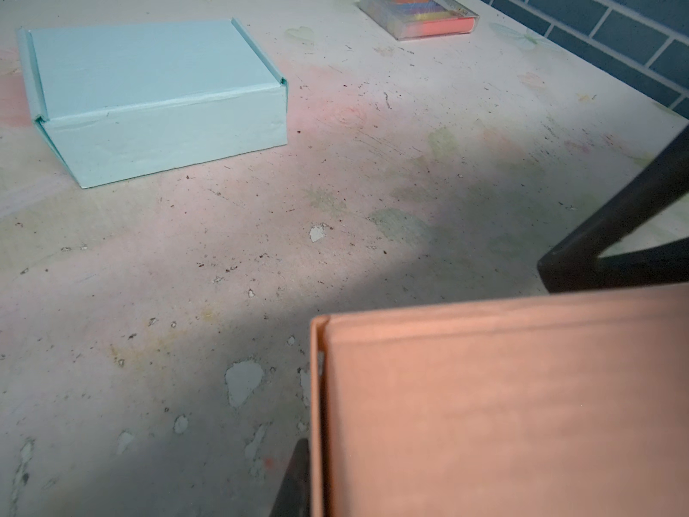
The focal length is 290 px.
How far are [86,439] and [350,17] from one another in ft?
1.654

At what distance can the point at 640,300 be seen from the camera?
6.7 cm

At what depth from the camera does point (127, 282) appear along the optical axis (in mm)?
154

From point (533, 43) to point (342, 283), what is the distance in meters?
0.529

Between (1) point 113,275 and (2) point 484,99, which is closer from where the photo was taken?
(1) point 113,275

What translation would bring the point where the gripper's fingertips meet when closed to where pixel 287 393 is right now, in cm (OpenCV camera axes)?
(-2.0, 0.6, 5.1)

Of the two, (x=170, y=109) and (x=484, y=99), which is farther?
(x=484, y=99)

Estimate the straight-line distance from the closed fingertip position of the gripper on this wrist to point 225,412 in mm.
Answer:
63

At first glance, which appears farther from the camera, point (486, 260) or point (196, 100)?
point (486, 260)

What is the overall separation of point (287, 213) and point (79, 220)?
0.424 feet

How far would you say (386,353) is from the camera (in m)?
0.056

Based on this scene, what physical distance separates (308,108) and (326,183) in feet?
0.315

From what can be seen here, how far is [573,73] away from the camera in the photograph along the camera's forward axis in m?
0.455

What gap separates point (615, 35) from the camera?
51.7cm

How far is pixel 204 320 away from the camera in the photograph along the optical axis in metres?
0.151

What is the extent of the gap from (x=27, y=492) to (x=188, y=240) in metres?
0.128

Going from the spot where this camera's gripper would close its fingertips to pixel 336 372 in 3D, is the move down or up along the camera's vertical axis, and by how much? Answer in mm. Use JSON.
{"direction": "up", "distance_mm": 38}

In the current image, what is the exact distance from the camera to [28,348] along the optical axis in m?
0.125

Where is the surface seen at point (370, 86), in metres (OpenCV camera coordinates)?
(0.026, -0.171, 0.329)

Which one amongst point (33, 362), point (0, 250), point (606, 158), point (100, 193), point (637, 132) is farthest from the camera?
point (637, 132)

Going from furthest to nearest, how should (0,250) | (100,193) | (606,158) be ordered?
(606,158), (100,193), (0,250)

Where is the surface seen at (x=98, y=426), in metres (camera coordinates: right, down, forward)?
(-0.110, 0.070, 0.115)

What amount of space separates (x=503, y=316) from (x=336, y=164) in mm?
205

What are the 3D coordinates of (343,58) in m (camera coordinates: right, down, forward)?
(-0.004, -0.213, 0.353)

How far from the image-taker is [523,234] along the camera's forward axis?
24.5cm

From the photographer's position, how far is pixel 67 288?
14.5 centimetres

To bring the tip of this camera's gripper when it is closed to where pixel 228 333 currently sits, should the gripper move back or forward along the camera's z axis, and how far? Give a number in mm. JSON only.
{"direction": "forward", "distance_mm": 61}
